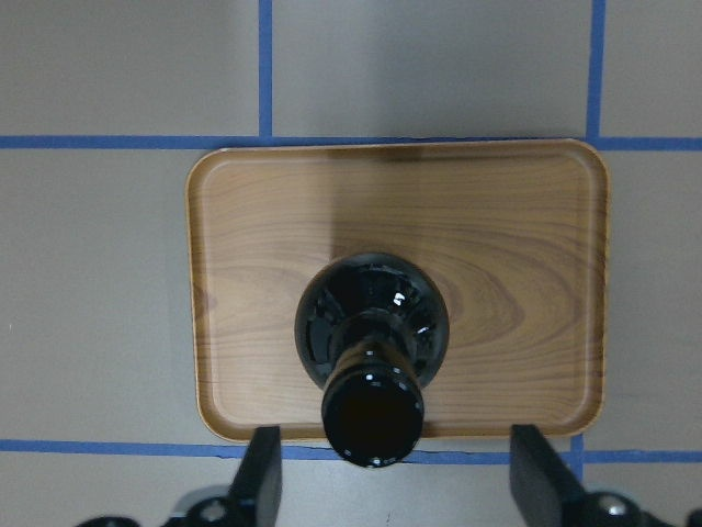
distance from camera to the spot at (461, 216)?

approximately 38.1 cm

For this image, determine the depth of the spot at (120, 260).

approximately 39.1 cm

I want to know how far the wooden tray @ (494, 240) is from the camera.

approximately 38.2 cm

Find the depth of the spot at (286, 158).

approximately 37.8 cm

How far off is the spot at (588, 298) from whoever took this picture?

approximately 38.4 cm

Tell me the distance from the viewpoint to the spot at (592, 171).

approximately 37.3 cm

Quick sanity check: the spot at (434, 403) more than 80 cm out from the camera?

no

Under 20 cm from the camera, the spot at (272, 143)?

no

